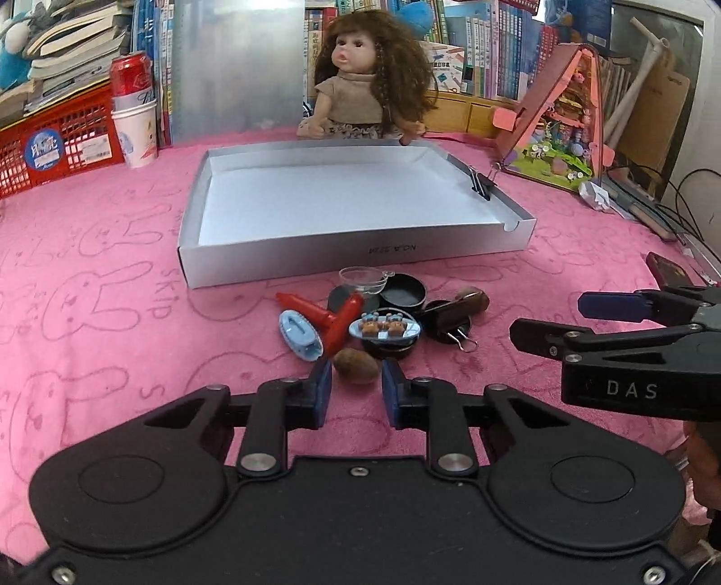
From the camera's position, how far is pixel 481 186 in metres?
0.343

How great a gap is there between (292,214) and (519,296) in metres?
0.213

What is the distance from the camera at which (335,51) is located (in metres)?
0.398

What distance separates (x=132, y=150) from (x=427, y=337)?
495 millimetres

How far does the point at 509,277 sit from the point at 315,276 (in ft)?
0.527

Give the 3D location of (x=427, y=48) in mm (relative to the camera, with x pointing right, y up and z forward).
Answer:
(123, 428, 493)

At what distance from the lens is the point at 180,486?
0.047 meters

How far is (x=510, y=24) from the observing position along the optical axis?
1.623 ft

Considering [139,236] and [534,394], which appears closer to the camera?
[534,394]

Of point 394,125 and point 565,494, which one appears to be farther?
point 394,125

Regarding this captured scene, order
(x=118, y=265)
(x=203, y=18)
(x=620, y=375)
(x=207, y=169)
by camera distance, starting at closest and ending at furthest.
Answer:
1. (x=620, y=375)
2. (x=118, y=265)
3. (x=207, y=169)
4. (x=203, y=18)

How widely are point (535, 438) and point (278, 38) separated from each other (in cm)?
59.9

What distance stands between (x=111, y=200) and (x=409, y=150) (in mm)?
405

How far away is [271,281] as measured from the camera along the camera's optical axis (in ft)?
0.767

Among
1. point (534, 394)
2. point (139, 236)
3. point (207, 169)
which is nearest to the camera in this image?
point (534, 394)

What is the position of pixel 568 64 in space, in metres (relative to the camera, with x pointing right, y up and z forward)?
(0.302, 0.319, 0.338)

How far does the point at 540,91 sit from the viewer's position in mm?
409

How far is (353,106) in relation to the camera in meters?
0.449

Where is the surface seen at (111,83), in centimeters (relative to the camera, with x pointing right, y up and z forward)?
(-35.8, 29.1, 31.8)

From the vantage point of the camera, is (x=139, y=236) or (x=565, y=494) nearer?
(x=565, y=494)

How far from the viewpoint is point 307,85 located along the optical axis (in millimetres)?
489

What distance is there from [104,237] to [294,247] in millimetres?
218

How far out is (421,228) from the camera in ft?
0.796
